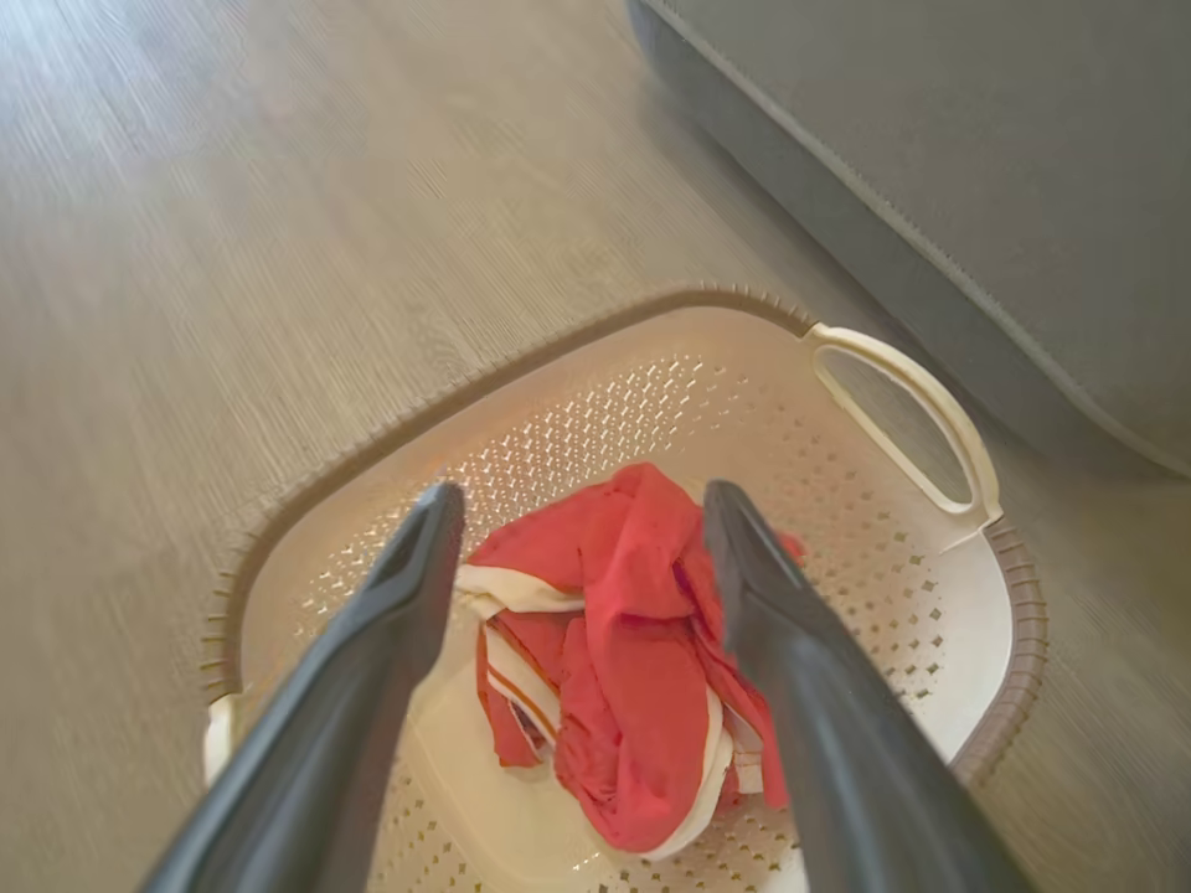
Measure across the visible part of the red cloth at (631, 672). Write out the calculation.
True size ≈ 14.5 cm
Edges: (571, 496), (681, 820)
Size in the image = √((681 - 571)² + (820 - 496)²) = 342 px
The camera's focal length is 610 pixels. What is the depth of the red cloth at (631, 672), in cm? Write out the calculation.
Depth = focal length · true size / size in the image = 610 · 14.5 / 342 = 25.9 cm
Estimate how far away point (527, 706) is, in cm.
28.5
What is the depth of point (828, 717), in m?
0.070
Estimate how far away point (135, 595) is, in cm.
33.9
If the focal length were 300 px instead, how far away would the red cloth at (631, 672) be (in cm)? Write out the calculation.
Depth = focal length · true size / size in the image = 300 · 14.5 / 342 = 12.7 cm
